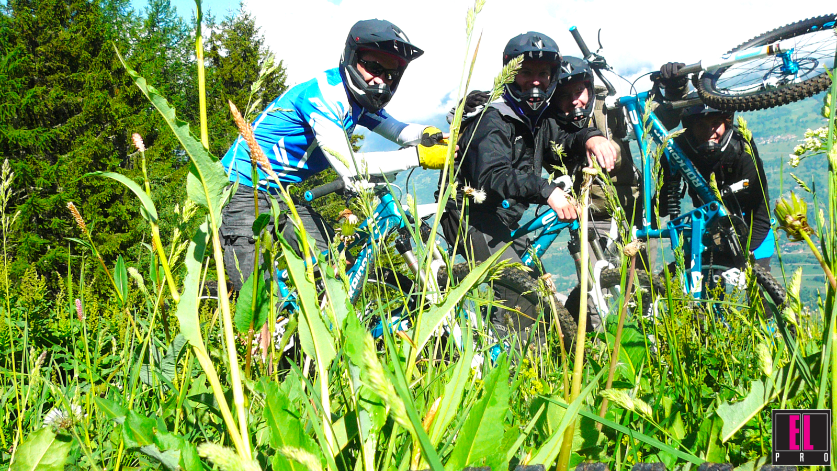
### What is the distance between the camera and the black full-face helmet @ column 375, row 43, in feet?
6.2

### i need the depth for the blue and white jersey
In feet, please.
5.7

### From the camera, how far is the black jacket @ column 511, row 161, in feet?
6.4

### Please determine how far apart the blue and white jersey @ column 320, row 135 and the bike frame @ column 694, row 180 are. In feet, please.
5.1

